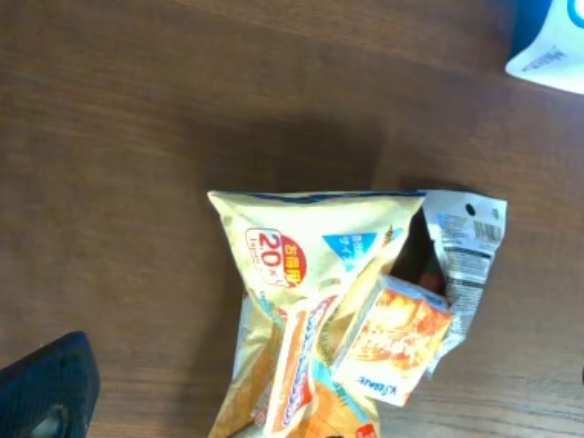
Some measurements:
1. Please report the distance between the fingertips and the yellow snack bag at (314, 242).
190 mm
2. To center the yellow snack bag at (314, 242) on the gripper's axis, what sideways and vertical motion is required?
17 mm left and 84 mm down
